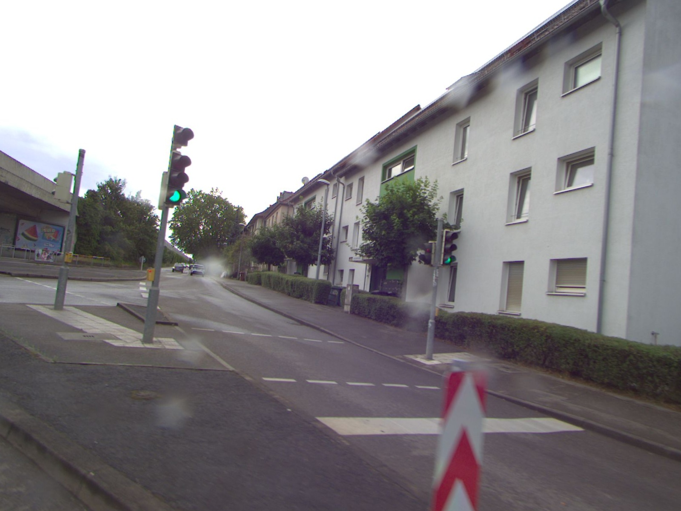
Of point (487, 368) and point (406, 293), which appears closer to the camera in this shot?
point (487, 368)

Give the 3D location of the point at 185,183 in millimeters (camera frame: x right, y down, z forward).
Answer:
(-2528, -1132, 6914)

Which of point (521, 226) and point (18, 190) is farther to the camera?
point (18, 190)

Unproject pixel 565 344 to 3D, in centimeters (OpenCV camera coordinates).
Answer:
(505, 192, 934)

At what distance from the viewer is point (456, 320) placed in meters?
12.3

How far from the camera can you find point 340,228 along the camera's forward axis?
2823 cm

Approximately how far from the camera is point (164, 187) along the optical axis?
7.16m

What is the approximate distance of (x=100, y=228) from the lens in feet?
161

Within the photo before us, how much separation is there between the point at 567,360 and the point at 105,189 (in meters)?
54.3

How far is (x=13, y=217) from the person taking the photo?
37.8 meters

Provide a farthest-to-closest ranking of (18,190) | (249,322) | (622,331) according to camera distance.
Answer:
(18,190), (249,322), (622,331)

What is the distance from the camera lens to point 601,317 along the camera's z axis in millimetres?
9737

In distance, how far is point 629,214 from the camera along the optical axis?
967 centimetres

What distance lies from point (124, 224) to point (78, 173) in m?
47.4

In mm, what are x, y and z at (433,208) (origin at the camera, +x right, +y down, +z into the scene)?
(3703, -1772, 16748)

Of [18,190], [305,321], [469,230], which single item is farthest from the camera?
[18,190]

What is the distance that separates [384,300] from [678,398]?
909 centimetres

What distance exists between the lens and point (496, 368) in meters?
9.96

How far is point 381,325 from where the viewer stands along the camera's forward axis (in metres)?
15.0

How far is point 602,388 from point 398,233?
8222 millimetres

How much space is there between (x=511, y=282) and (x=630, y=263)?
3.91 m

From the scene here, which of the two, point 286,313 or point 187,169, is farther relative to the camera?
point 286,313

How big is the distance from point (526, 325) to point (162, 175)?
880 cm
